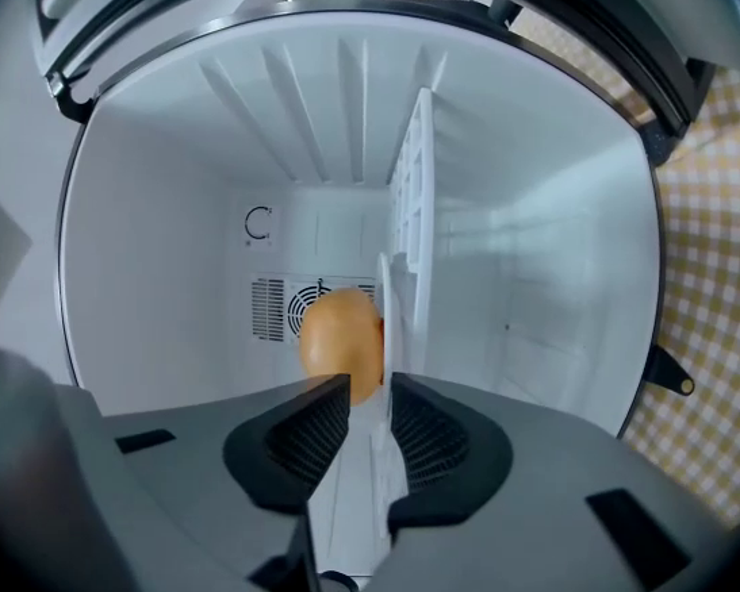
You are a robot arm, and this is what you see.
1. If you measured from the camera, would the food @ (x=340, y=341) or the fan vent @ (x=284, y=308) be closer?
the food
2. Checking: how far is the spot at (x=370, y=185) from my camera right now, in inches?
about 9.6 in
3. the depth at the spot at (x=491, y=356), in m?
about 0.274 m
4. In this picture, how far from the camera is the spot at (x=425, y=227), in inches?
about 3.8 in
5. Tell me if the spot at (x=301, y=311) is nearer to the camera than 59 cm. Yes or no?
yes
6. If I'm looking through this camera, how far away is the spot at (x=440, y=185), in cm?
about 22.4 cm
